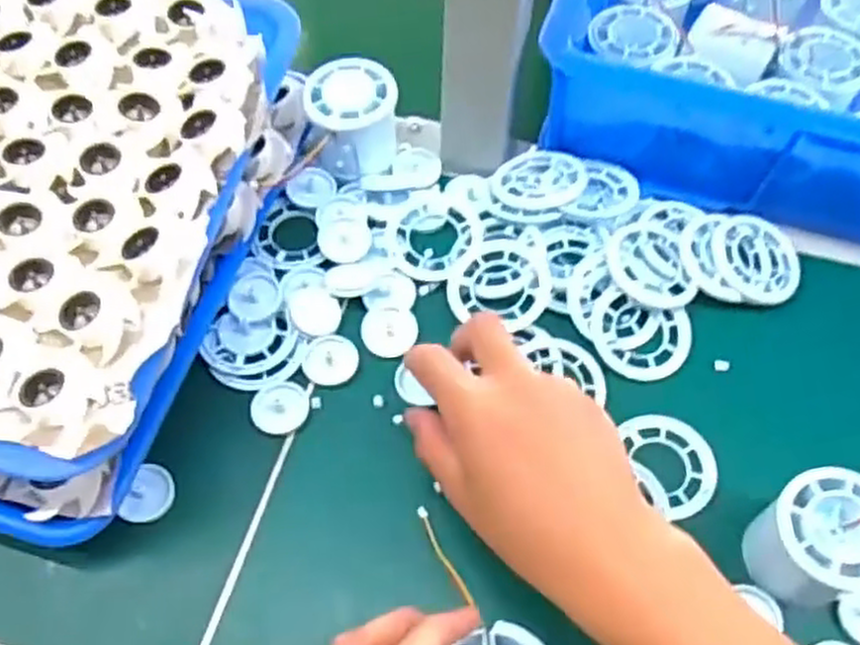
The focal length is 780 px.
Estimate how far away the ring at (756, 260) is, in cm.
45.9
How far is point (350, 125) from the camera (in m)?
0.461
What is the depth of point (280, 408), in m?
0.423
